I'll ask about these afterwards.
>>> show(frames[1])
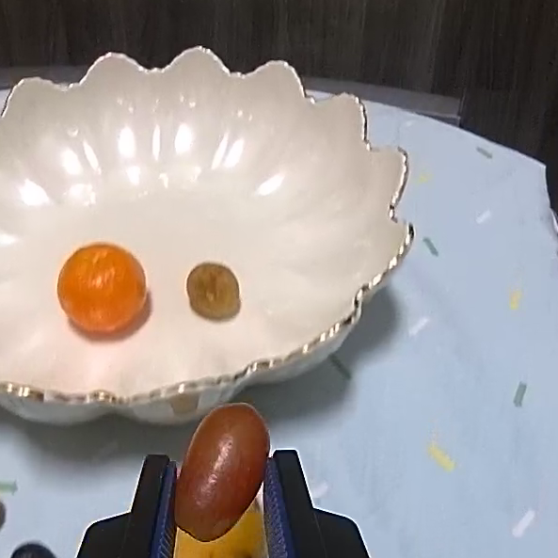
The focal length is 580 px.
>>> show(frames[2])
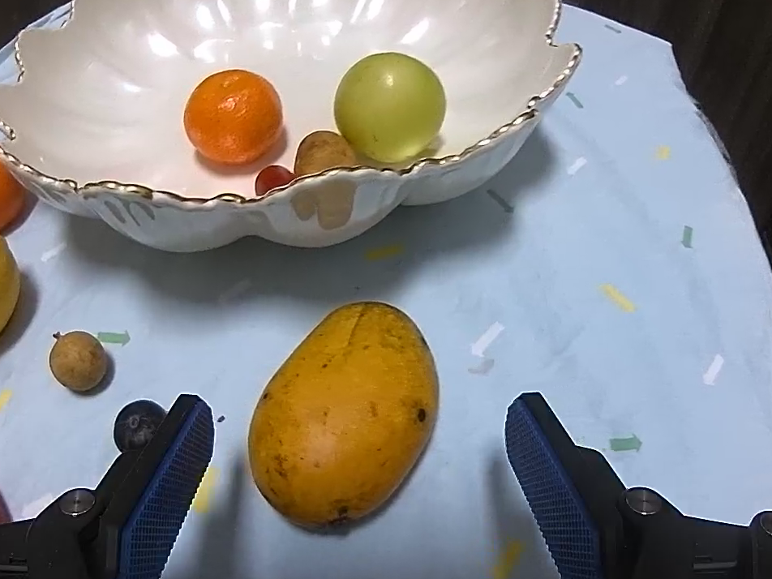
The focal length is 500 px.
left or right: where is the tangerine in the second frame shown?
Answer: left
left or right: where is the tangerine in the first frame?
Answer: left
